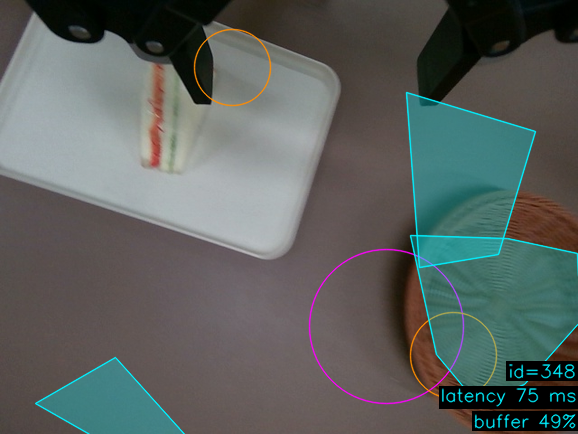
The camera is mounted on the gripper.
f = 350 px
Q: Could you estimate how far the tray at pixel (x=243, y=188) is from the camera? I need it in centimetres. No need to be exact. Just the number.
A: 44
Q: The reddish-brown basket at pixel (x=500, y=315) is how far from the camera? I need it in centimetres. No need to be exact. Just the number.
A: 46
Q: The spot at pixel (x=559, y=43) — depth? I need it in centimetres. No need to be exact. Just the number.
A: 52
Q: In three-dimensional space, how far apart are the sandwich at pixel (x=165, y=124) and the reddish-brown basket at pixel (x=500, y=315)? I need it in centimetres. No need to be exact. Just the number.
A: 50
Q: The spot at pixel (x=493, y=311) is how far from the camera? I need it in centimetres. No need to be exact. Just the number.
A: 46
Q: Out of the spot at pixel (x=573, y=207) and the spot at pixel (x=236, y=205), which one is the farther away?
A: spot at pixel (x=573, y=207)
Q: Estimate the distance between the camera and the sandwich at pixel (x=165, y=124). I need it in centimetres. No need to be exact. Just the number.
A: 43
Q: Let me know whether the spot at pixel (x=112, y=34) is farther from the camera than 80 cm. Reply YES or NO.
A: NO
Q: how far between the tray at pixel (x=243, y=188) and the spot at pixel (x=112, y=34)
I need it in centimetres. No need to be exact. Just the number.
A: 25
